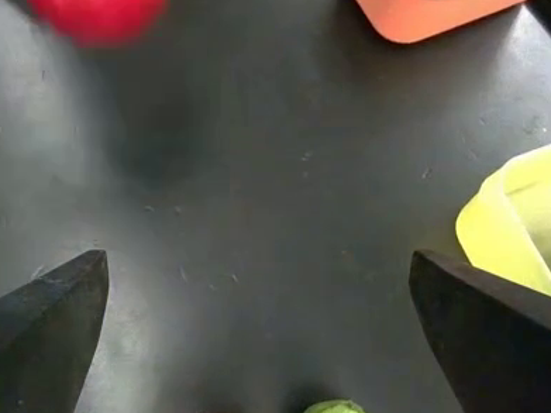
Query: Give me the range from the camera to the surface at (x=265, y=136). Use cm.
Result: Approximately 31 cm.
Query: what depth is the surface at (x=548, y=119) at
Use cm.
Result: Looks like 33 cm.
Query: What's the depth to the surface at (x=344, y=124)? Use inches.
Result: That's 12 in.
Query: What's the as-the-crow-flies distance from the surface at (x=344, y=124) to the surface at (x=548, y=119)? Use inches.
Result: They're about 6 in apart.
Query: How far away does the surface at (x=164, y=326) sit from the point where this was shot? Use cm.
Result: Looks like 26 cm.
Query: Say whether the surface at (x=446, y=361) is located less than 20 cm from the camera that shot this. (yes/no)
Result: Yes.
